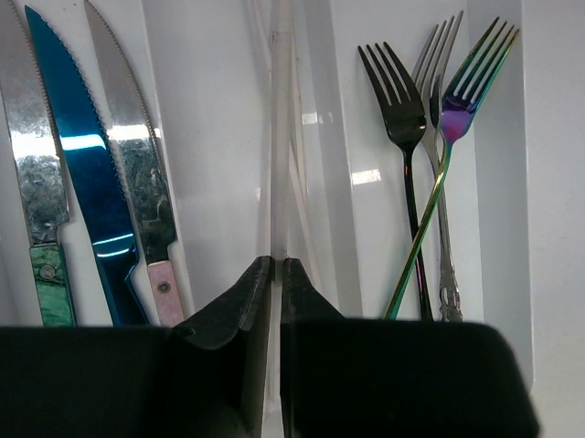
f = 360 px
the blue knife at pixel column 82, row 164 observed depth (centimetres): 16
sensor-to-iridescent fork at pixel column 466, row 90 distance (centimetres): 19
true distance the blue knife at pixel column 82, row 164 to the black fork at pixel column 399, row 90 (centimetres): 16
